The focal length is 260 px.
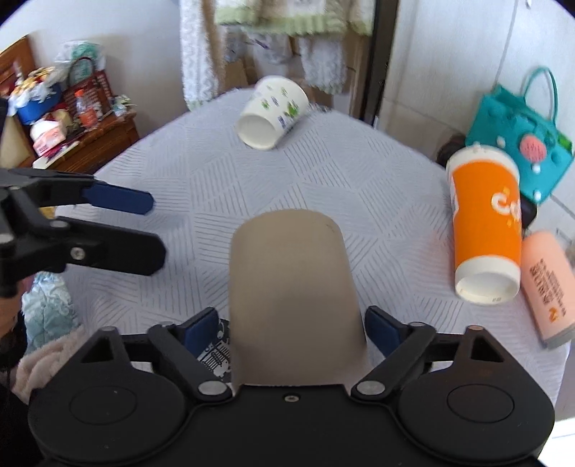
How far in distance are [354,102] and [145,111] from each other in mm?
1056

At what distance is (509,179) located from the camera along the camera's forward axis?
0.601ft

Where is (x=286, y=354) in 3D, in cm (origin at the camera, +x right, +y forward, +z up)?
(-0.1, 9.8, -4.0)

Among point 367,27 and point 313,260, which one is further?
point 367,27

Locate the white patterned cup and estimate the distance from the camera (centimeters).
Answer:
[273, 111], 26.7 centimeters

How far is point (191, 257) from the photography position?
21.9cm

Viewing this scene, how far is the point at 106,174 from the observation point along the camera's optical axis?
28.3 cm

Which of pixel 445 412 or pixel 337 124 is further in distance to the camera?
pixel 337 124

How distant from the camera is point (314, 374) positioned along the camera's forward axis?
0.095 metres

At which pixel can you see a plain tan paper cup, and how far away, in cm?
[293,298], 10.9 cm

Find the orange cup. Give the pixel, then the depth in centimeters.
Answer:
(485,230), 17.2 centimeters

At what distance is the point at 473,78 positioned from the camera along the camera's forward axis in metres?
0.543

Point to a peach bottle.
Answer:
(546, 287)

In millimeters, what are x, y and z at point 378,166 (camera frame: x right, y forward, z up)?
(102, 289, 98)

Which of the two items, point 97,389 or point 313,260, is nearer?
point 97,389

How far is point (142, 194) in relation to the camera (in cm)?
18.0

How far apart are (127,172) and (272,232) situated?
27.5 centimetres

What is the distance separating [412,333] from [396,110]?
37.83 inches

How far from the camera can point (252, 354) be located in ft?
0.333

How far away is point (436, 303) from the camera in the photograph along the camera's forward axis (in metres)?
0.197

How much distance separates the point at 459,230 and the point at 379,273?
83 mm
